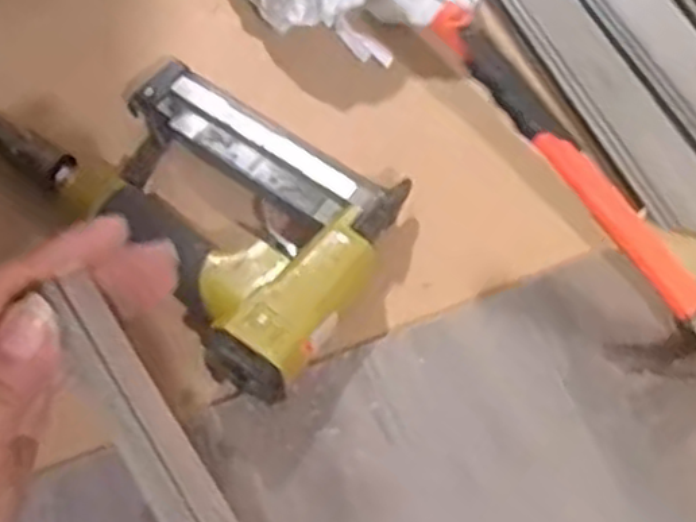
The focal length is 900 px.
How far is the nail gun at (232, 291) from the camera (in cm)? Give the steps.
Endpoints: (55, 174), (308, 363)
Physical span ≈ 18.3 cm
Apparent span = sqrt((308 - 55)^2 + (363 - 174)^2) = 316 px
Distance from the camera = focal length * physical span / apparent span = 900 * 18.3 / 316 = 52.1 cm
